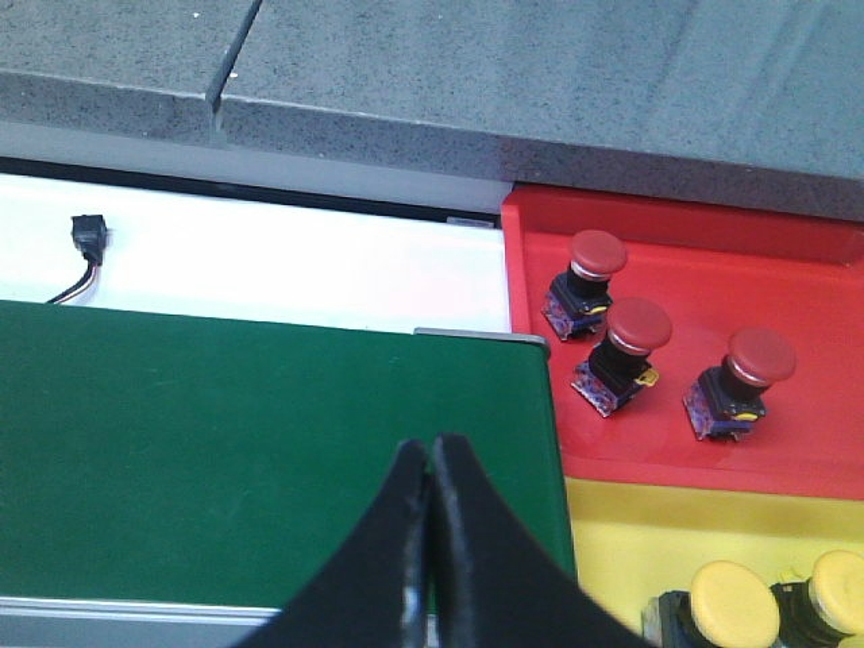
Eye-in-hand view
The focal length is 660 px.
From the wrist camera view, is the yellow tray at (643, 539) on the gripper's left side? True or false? False
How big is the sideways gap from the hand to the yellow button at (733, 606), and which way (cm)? Roughly 12.5 centimetres to the right for the yellow button at (733, 606).
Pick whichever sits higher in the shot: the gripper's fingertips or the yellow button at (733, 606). In the shot, the gripper's fingertips appear higher than the yellow button at (733, 606).
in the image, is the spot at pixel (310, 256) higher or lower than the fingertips The spot at pixel (310, 256) is higher in the image.
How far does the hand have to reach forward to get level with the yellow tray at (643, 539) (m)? The yellow tray at (643, 539): 0.212 metres.
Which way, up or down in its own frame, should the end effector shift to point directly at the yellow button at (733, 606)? For pointing at the yellow button at (733, 606), the required vertical shift in the end effector's frame is down.
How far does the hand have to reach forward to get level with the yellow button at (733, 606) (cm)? That'd be 12.4 centimetres.
